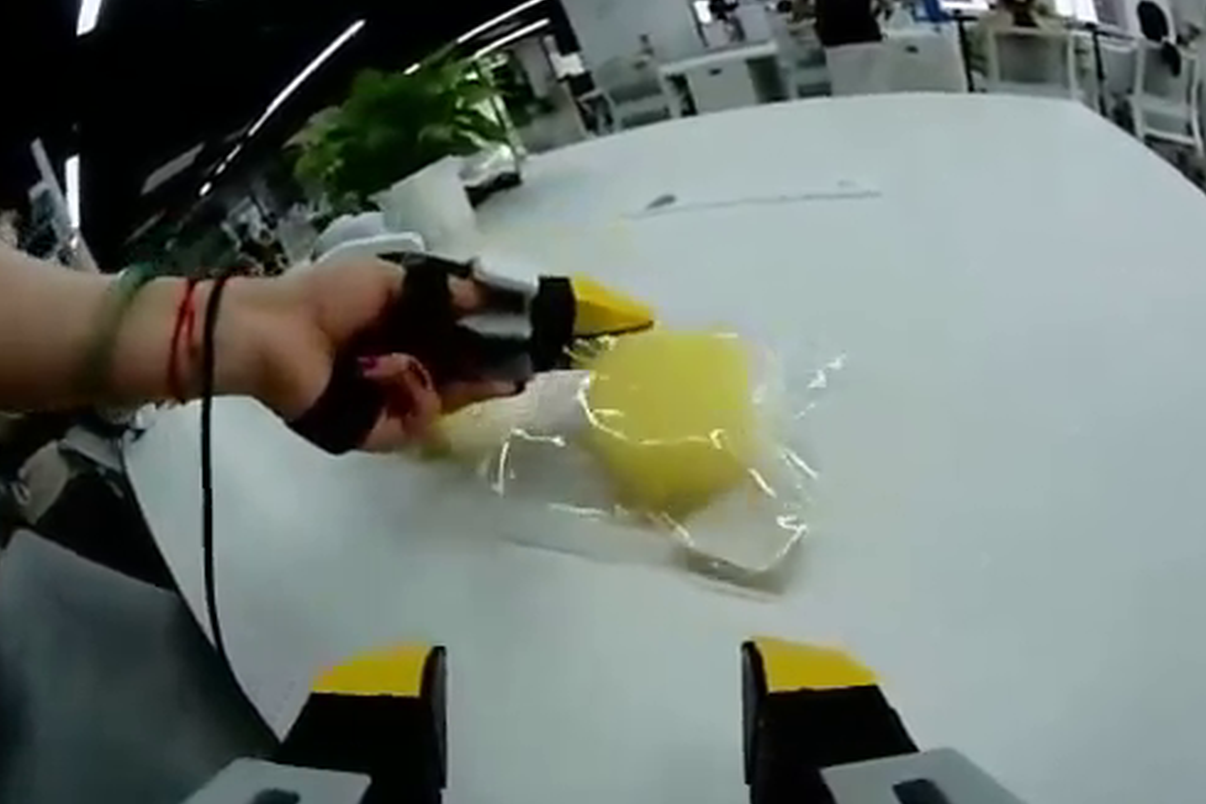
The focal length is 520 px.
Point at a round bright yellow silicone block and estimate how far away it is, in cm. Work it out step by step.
Pixel: (669, 393)
Edges: (668, 330), (679, 517)
Size in the image = √((679 - 668)² + (517 - 330)²) = 187 px
Physical size ≈ 9.1 cm
Depth = focal length · physical size / size in the image = 520 · 9.1 / 187 = 25.3 cm
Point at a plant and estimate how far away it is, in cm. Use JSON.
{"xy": [400, 122], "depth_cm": 67.9}
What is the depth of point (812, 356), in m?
0.272
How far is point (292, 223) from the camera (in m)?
4.903
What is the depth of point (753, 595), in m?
0.183
